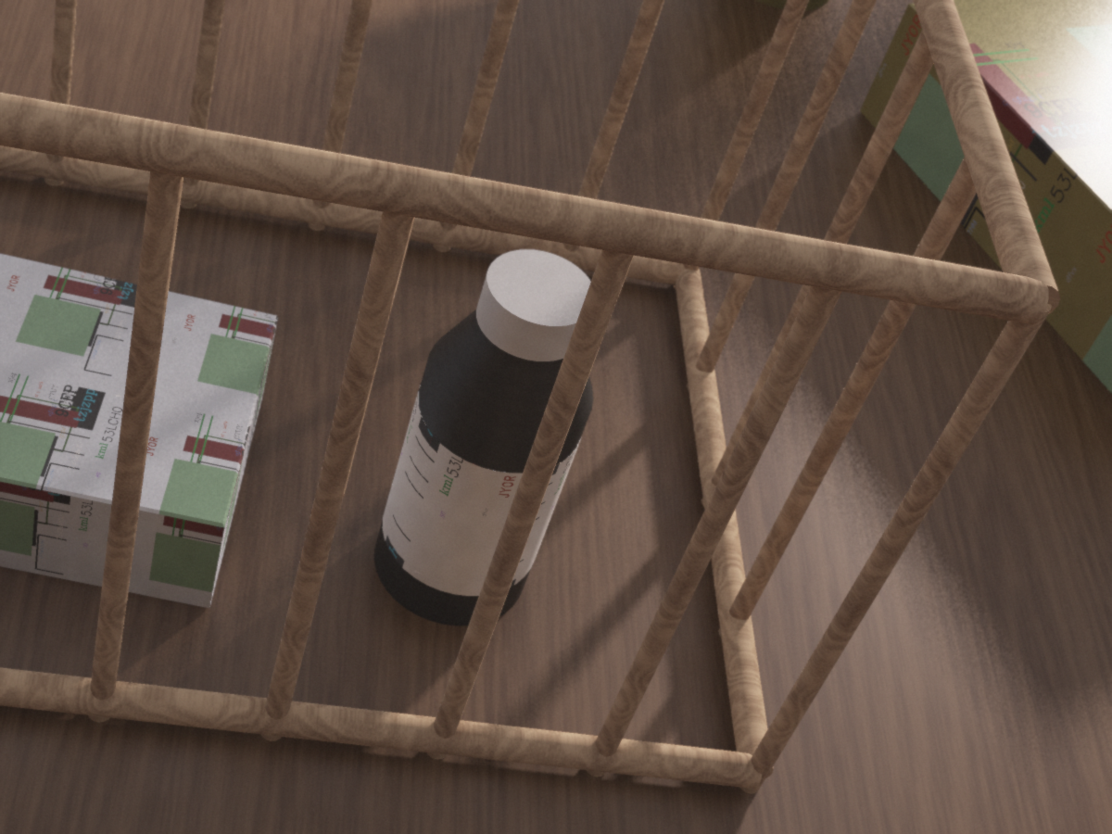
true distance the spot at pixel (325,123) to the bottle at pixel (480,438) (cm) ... 25
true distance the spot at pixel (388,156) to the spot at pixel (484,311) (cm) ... 23
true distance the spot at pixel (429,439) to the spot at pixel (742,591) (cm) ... 12
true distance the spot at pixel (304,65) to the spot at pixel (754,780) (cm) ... 36
